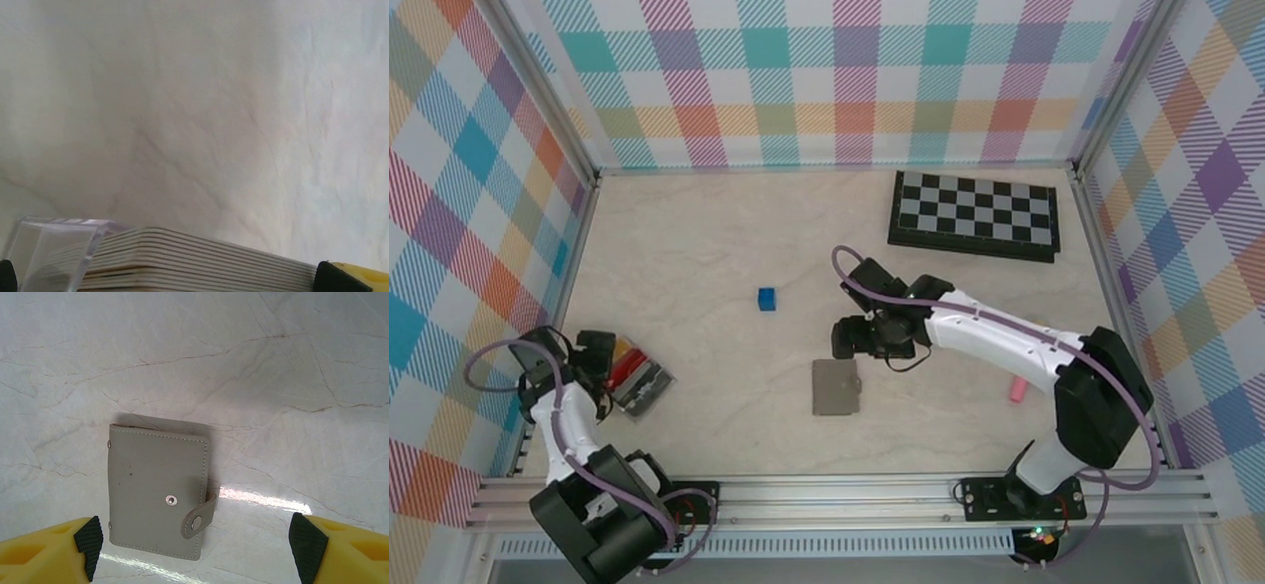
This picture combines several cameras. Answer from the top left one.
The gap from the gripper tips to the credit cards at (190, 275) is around 17 millimetres.
